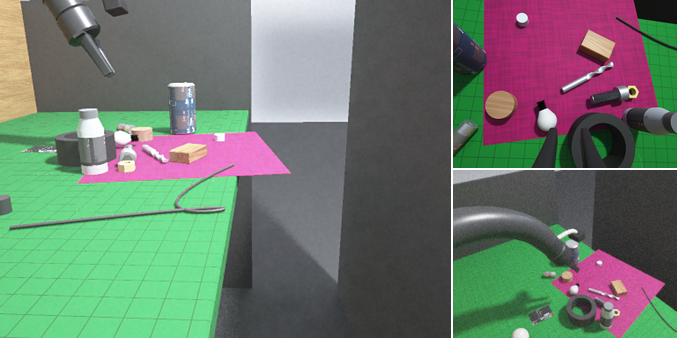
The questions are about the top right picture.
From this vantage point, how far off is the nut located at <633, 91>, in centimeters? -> 28.6 cm.
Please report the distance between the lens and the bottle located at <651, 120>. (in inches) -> 7.9 in.
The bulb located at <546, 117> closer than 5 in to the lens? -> No.
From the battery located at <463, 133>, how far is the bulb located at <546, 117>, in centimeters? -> 13.7 cm.
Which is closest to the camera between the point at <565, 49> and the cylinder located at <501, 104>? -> The cylinder located at <501, 104>.
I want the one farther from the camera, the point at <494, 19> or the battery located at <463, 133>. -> The point at <494, 19>.
